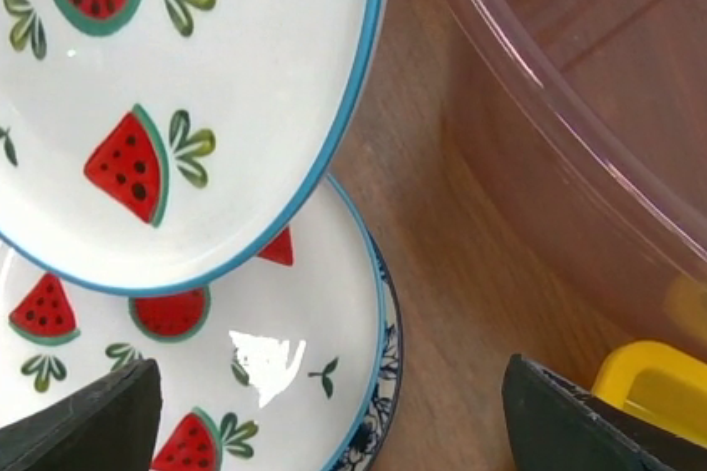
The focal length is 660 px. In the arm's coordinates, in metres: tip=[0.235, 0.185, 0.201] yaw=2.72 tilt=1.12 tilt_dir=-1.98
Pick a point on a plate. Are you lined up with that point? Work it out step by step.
Plate: at (134, 54)
Where the gripper would land if lowered straight down: (341, 413)
Error right in the image ≈ -0.057 m
Error up in the image ≈ 0.092 m
Image right, in the arm's axes = (cos(yaw), sin(yaw)) = (cos(2.72), sin(2.72)) = (-0.912, 0.409)
Image up, in the arm's axes = (-sin(yaw), cos(yaw)) = (-0.409, -0.912)
Move = error right · image right + error up · image up = -0.057 · (-0.912, 0.409) + 0.092 · (-0.409, -0.912) = (0.014, -0.107) m
Target = tip + move = (0.235, 0.185) + (0.014, -0.107) = (0.249, 0.078) m
Length of the move = √(0.014² + (-0.107)²) = 0.108 m
Lined up (within 0.02 m)? 0.108 ≥ 0.02, so no
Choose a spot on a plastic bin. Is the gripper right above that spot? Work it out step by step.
Plastic bin: at (635, 17)
Where the gripper would land if lowered straight down: (341, 413)
Error right in the image ≈ 0.170 m
Error up in the image ≈ 0.225 m
Image right, in the arm's axes = (cos(yaw), sin(yaw)) = (cos(2.72), sin(2.72)) = (-0.912, 0.409)
Image up, in the arm's axes = (-sin(yaw), cos(yaw)) = (-0.409, -0.912)
Move = error right · image right + error up · image up = 0.170 · (-0.912, 0.409) + 0.225 · (-0.409, -0.912) = (-0.247, -0.136) m
Target = tip + move = (0.235, 0.185) + (-0.247, -0.136) = (-0.012, 0.049) m
Length of the move = √((-0.247)² + (-0.136)²) = 0.282 m
Lined up (within 0.02 m)? 0.282 ≥ 0.02, so no
